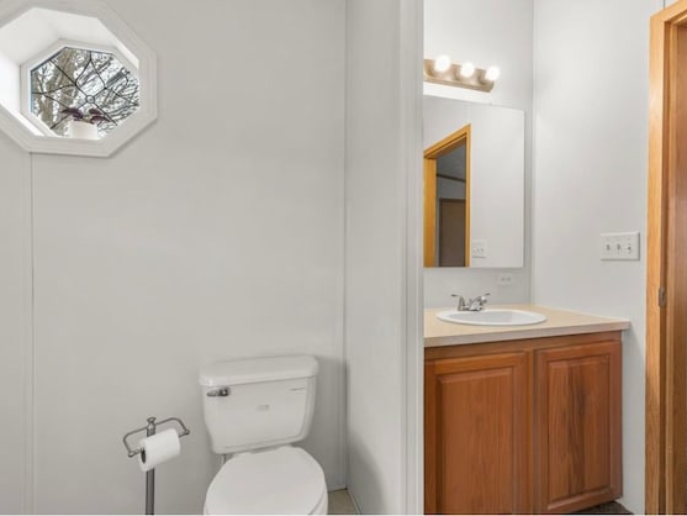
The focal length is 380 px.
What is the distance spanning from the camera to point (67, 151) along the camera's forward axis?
1.50 metres

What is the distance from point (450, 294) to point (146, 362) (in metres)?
1.49

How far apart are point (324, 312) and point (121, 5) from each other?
4.90ft

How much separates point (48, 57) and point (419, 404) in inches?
78.3

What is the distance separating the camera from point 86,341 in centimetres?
154

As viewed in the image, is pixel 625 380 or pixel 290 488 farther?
pixel 625 380

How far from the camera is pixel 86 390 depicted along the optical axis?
1542mm

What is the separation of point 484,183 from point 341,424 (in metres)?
1.47

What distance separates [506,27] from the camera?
2.13 metres

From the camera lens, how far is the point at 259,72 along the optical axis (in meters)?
1.69

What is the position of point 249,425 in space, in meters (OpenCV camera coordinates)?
(-0.35, 0.63, 1.45)

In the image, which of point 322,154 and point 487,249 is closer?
point 322,154

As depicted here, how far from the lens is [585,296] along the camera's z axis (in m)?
1.82

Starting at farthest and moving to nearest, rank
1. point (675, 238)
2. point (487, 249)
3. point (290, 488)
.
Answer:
point (487, 249), point (675, 238), point (290, 488)

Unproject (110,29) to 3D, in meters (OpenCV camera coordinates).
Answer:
(-0.90, -0.89, 1.53)

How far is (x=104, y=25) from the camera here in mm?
1538

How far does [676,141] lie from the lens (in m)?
1.42

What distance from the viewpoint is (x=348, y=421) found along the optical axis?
69.5 inches

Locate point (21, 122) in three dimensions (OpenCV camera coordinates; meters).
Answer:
(-1.17, -0.49, 1.46)

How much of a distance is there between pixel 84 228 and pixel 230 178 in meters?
0.58

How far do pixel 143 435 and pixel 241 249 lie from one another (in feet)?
2.80

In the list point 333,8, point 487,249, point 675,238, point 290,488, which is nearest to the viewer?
point 290,488

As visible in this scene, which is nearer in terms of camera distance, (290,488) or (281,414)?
(290,488)
